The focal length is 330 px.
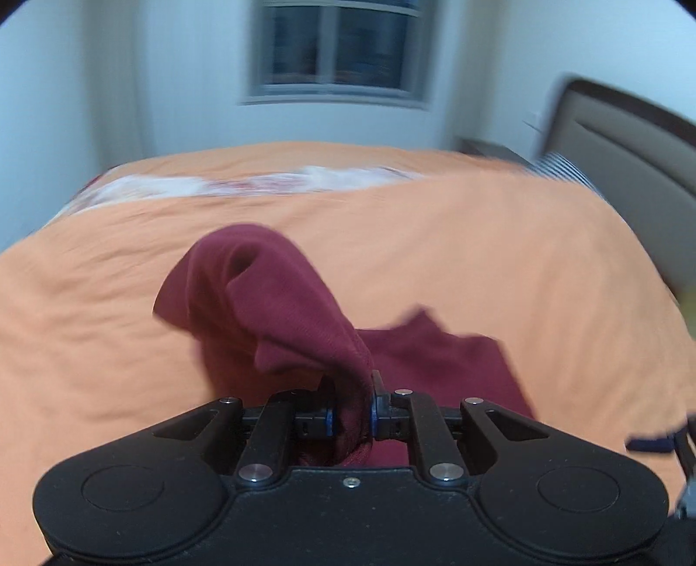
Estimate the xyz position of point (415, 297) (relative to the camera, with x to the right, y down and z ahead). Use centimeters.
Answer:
(8.1, -0.8, 44.0)

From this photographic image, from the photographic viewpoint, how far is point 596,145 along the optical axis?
0.985 meters

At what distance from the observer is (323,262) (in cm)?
48.1

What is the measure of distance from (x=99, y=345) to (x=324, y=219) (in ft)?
1.360

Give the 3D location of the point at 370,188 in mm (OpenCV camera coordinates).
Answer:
(30, -240, 655)

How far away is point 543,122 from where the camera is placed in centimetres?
152.0

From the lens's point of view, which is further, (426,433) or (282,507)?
(426,433)

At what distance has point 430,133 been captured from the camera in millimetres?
2280

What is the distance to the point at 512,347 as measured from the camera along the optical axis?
374mm

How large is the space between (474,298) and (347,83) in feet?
9.581

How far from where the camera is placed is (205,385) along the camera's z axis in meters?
0.320

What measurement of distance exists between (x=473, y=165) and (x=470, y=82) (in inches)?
48.70

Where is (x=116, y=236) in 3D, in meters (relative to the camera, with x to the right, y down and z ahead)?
(-0.407, -0.114, 0.441)

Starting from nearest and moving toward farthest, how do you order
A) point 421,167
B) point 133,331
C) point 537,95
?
point 133,331, point 421,167, point 537,95

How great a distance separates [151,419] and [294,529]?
31.8cm

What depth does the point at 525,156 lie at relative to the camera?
1.772 m

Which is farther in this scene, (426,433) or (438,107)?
(438,107)

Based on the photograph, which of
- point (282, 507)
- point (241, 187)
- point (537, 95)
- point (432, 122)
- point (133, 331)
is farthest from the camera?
point (432, 122)

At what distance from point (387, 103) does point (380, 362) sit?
7.839 feet

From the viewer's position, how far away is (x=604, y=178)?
973mm

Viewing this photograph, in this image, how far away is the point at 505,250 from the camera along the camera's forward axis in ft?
1.623

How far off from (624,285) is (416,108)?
228.8 cm
